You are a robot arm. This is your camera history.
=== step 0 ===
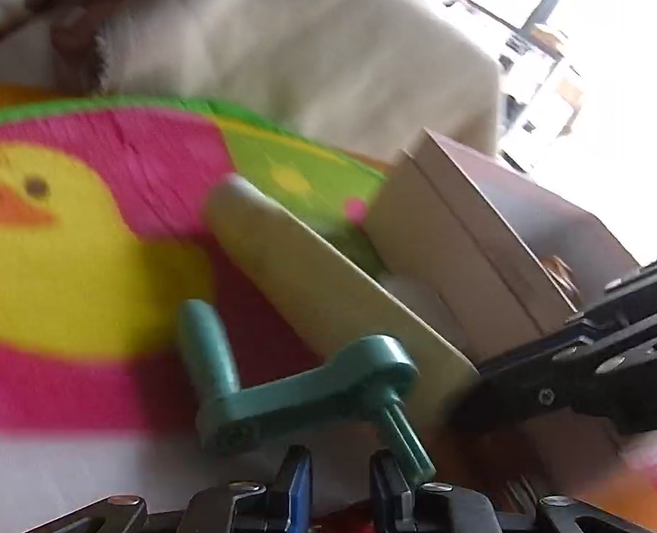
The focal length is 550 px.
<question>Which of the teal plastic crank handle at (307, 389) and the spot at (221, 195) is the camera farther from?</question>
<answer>the spot at (221, 195)</answer>
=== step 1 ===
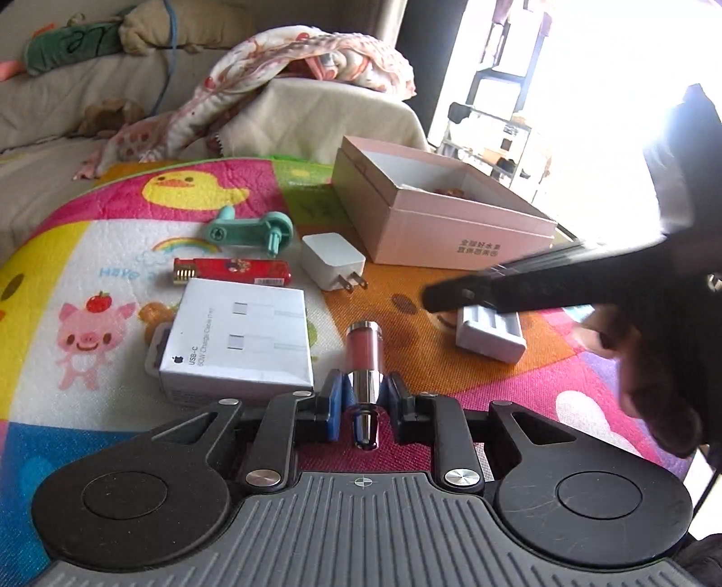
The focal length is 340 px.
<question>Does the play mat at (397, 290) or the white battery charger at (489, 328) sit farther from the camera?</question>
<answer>the play mat</answer>
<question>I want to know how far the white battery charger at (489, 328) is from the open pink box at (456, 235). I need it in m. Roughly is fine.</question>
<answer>about 0.11 meters</answer>
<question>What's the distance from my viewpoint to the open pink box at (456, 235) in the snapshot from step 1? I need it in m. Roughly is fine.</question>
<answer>about 0.28 meters</answer>
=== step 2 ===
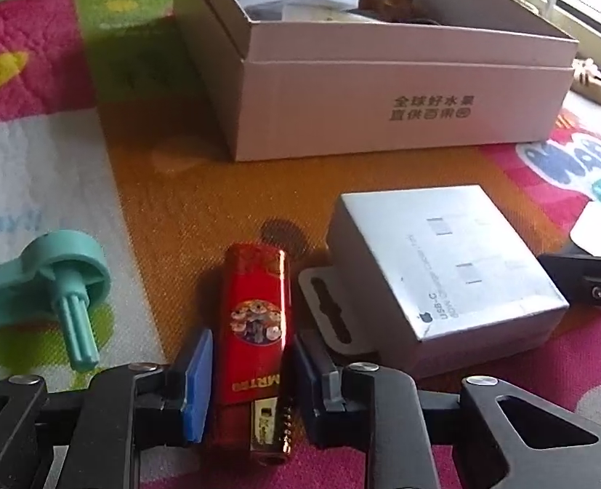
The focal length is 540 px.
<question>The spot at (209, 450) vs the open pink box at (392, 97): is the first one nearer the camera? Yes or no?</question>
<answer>yes</answer>
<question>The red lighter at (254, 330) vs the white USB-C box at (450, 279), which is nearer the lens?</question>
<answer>the red lighter</answer>
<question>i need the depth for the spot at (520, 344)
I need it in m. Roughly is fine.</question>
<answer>about 0.18 meters</answer>
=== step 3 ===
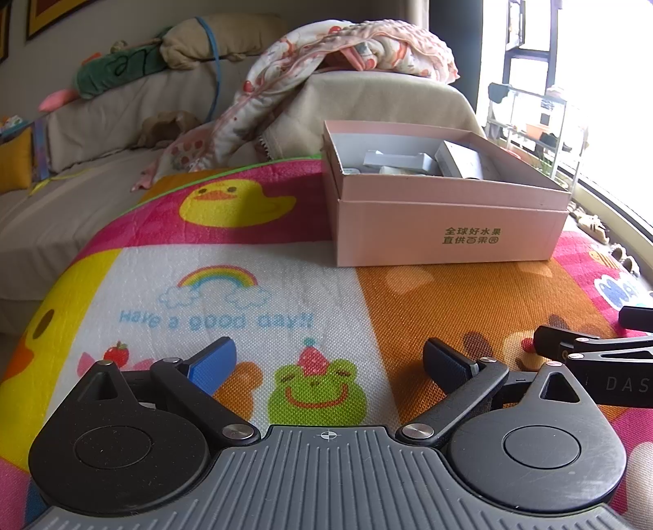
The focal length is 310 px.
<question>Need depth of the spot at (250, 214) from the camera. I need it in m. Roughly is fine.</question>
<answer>about 0.28 meters</answer>
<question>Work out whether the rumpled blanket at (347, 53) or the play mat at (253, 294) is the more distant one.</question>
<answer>the rumpled blanket</answer>
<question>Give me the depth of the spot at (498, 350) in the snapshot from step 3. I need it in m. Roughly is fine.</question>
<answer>about 0.15 meters</answer>
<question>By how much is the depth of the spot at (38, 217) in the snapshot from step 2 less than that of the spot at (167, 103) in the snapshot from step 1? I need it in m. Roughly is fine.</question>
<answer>0.59 meters</answer>
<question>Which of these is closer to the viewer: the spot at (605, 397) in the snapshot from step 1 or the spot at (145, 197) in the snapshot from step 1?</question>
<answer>the spot at (605, 397) in the snapshot from step 1</answer>
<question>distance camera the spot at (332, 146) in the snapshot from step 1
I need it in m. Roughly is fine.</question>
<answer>about 0.50 meters</answer>
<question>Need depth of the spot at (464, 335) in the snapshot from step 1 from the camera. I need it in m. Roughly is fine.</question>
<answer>about 0.21 meters</answer>
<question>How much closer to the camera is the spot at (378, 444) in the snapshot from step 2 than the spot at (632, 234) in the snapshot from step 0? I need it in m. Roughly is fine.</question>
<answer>2.17 meters</answer>
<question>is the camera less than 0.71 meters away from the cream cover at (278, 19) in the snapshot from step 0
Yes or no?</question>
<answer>yes</answer>
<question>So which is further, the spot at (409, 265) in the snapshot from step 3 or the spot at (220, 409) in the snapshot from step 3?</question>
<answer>the spot at (409, 265) in the snapshot from step 3</answer>
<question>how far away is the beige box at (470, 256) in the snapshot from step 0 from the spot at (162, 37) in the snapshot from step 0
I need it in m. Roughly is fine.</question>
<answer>about 0.21 meters</answer>
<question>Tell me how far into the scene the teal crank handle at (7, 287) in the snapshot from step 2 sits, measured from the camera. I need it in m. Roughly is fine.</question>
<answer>about 0.15 meters</answer>
